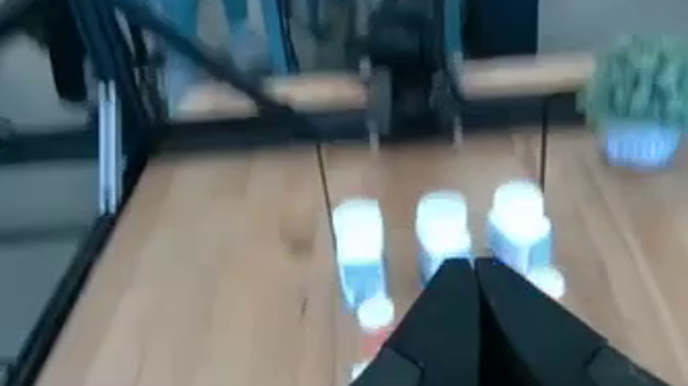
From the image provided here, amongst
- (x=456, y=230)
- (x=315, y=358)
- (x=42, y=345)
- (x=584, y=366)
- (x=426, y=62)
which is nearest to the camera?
(x=584, y=366)

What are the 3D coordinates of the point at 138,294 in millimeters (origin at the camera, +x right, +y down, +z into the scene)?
(-203, 101, 687)

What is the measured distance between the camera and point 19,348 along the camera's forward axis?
2.098ft

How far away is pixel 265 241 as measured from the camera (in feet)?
2.388

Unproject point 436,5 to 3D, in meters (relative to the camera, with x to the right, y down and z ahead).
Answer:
(0.113, -0.227, 0.781)

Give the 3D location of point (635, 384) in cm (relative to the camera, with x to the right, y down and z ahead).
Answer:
(2.8, 1.9, 6.2)

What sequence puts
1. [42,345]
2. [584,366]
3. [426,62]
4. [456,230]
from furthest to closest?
[426,62] → [42,345] → [456,230] → [584,366]

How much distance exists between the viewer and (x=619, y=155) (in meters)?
0.739

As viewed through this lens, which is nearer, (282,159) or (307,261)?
(307,261)

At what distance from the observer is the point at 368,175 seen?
0.805 m

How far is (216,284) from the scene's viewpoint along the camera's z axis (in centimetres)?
68.2

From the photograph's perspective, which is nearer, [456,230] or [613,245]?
[456,230]

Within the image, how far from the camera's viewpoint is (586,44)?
9.582ft

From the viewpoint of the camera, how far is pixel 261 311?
64.4 cm

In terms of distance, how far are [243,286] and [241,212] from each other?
0.125 meters

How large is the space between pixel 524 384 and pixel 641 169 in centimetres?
74.2

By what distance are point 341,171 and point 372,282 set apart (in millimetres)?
284

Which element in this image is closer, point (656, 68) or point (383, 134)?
point (656, 68)

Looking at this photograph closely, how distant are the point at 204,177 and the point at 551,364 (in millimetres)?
802

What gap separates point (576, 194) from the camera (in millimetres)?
717

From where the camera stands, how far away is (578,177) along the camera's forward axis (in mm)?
740

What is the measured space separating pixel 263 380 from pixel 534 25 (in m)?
2.919

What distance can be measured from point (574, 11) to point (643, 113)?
2797mm
